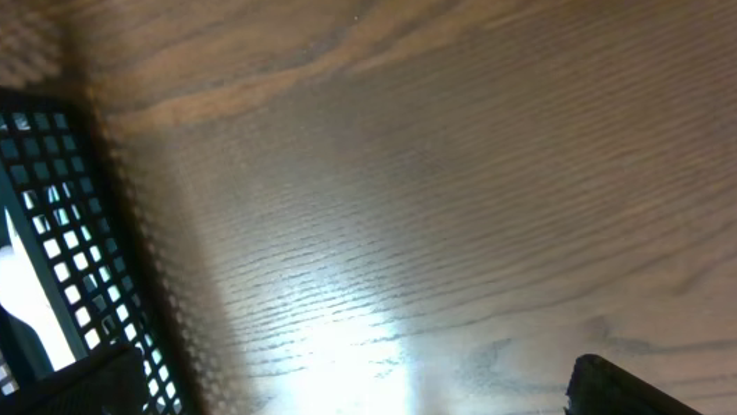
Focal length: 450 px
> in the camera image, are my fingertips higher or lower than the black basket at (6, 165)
lower
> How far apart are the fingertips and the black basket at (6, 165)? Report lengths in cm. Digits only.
18.5
